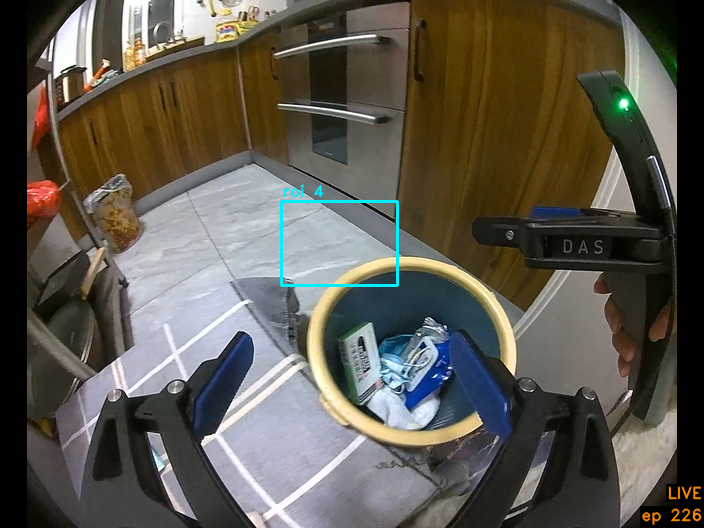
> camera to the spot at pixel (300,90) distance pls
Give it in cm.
70.2 centimeters
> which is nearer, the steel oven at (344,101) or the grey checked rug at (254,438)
the grey checked rug
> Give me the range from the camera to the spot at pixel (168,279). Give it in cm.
69.2 centimeters
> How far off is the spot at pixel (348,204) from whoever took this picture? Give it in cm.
85.1 centimeters
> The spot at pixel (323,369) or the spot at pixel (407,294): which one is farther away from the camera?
the spot at pixel (407,294)
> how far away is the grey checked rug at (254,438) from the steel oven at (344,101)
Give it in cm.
76.7 centimeters
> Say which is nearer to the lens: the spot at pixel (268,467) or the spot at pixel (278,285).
the spot at pixel (268,467)
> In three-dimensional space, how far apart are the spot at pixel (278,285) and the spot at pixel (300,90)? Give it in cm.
69.4 centimeters
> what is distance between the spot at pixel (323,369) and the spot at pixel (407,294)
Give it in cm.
20.2 centimeters
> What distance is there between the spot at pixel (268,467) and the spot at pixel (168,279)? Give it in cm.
75.1 centimeters
